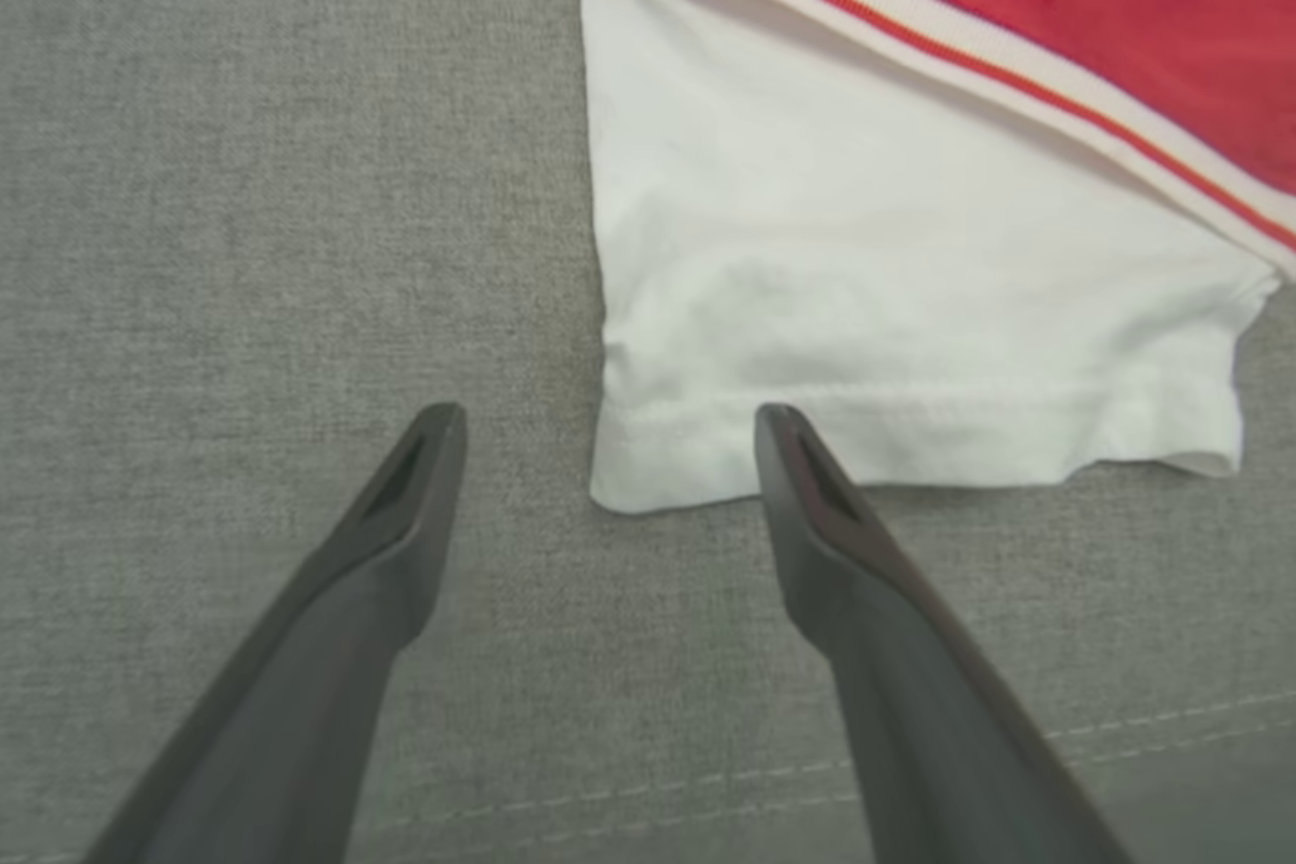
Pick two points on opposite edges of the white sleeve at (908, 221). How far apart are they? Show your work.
Actual size ~ 11.7 cm
Opposite edges: (594, 232), (1185, 213)
Apparent size = sqrt((1185 - 594)**2 + (232 - 213)**2) = 591 px
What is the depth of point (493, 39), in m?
0.147
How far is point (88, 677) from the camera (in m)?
0.110
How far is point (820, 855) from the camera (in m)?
0.129
